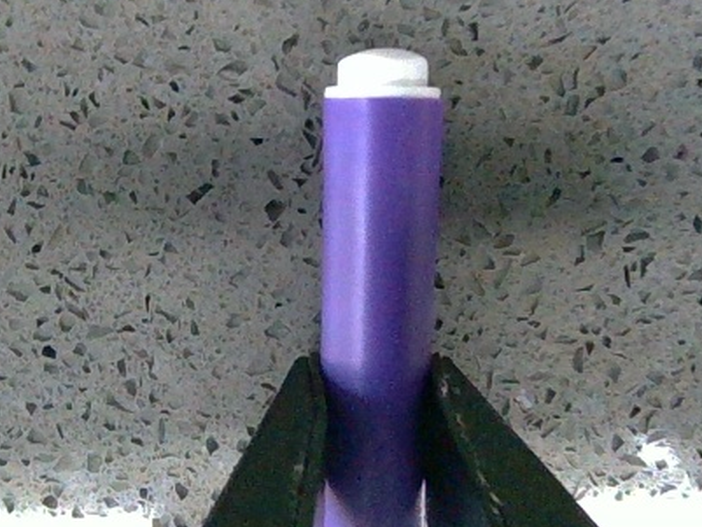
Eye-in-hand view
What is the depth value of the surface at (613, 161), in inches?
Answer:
About 4.0 in
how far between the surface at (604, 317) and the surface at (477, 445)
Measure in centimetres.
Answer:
About 3.6 cm
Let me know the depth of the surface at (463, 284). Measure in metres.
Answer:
About 0.103 m
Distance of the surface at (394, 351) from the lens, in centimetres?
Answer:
About 9.0 cm
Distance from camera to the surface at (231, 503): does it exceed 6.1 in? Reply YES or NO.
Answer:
NO
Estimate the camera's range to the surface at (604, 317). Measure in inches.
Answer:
About 4.2 in
